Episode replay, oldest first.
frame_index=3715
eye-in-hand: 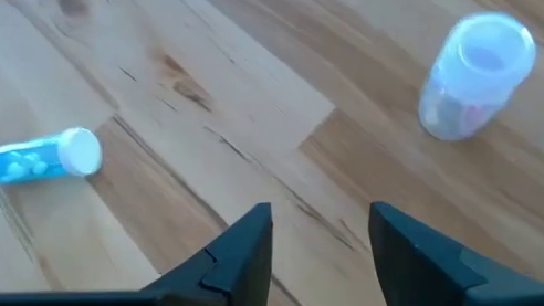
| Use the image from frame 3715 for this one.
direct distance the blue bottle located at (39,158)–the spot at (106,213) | 0.050 metres |
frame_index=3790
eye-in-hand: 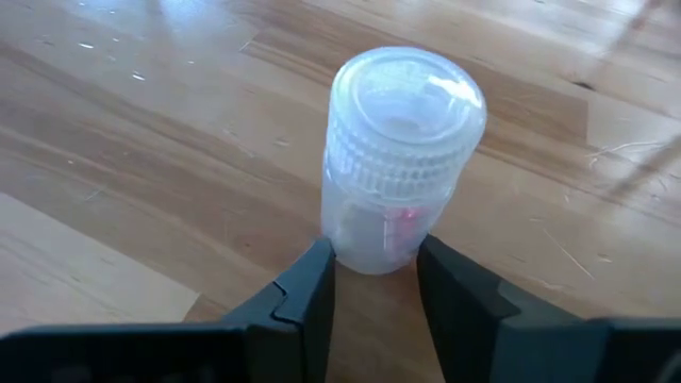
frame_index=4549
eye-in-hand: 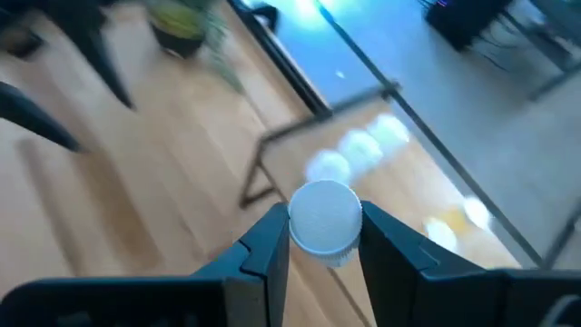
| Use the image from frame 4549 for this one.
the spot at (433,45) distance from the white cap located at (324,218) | 2.738 metres |
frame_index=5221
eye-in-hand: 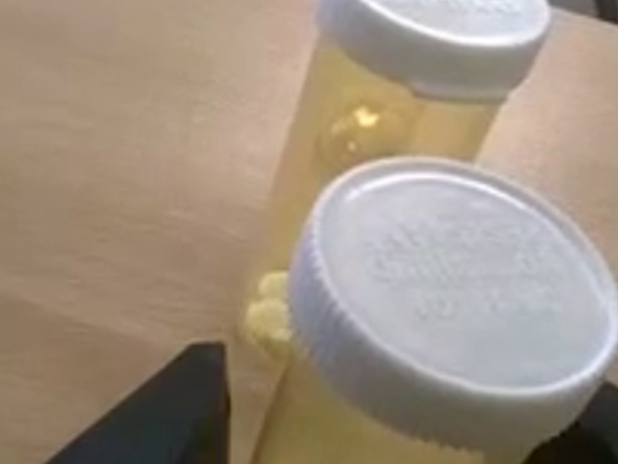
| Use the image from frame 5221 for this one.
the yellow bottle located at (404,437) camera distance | 0.072 metres |
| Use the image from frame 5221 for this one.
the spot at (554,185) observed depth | 0.198 metres |
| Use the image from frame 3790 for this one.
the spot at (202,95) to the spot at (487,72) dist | 0.148 metres |
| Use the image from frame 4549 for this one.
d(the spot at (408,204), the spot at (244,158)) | 0.249 metres |
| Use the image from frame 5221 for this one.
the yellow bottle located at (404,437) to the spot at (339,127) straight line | 0.052 metres |
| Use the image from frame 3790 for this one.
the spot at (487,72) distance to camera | 0.189 metres |
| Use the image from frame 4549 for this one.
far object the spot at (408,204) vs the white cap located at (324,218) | the spot at (408,204) |
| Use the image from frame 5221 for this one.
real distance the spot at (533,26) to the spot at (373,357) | 0.056 metres |
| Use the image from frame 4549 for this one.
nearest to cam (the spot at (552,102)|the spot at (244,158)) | the spot at (244,158) |
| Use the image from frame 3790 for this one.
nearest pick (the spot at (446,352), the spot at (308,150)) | the spot at (446,352) |
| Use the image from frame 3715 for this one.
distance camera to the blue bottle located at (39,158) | 0.211 metres |
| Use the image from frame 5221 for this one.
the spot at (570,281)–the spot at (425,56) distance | 0.037 metres |
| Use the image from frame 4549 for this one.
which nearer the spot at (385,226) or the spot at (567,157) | the spot at (385,226) |
